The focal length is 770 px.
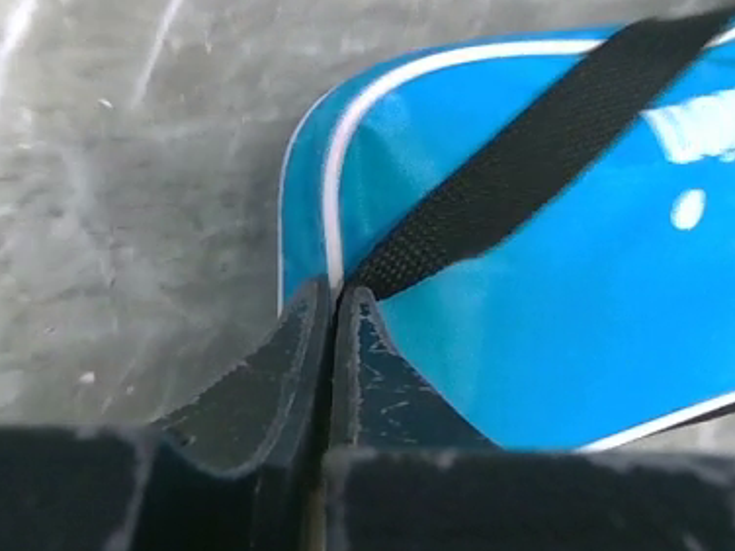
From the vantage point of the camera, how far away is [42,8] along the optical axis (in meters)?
0.169

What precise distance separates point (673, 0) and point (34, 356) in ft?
0.741

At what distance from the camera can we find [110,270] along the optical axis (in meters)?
0.190

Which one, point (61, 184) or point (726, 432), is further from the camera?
point (726, 432)

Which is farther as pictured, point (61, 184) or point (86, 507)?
point (61, 184)

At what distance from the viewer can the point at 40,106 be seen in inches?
6.84

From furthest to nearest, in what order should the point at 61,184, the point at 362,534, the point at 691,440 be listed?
the point at 691,440 > the point at 61,184 > the point at 362,534

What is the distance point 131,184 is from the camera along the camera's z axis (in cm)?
18.7

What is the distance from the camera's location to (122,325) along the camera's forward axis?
195 mm

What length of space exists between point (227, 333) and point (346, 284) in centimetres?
6.7

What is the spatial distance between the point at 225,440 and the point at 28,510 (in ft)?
0.144

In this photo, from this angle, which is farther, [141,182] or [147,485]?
[141,182]

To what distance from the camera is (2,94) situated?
17.0 cm

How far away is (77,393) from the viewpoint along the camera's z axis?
194 millimetres

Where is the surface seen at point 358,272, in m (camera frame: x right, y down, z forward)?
(-0.002, -0.001, 0.166)

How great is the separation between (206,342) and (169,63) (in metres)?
0.073

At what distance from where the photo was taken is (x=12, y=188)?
0.576ft

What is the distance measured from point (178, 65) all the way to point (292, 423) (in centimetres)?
12.8

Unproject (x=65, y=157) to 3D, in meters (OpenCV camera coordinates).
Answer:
(-0.071, -0.028, 0.179)

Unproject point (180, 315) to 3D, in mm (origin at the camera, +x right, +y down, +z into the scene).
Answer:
(-48, 10, 201)

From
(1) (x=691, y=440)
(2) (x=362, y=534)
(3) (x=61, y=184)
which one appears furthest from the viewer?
(1) (x=691, y=440)

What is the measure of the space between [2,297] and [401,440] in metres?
0.136

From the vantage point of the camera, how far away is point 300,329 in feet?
0.380
